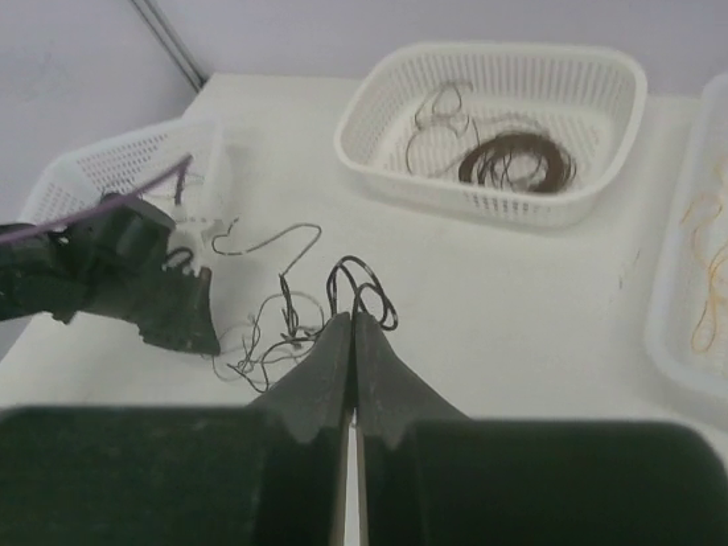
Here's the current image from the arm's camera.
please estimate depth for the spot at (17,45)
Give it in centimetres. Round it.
76 centimetres
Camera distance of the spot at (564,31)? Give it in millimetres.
647 millimetres
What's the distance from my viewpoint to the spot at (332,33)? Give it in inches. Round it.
32 inches
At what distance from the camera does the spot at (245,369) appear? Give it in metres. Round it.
0.64 metres
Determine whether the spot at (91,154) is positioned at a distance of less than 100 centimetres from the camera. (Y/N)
Y
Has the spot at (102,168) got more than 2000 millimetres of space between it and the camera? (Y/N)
N
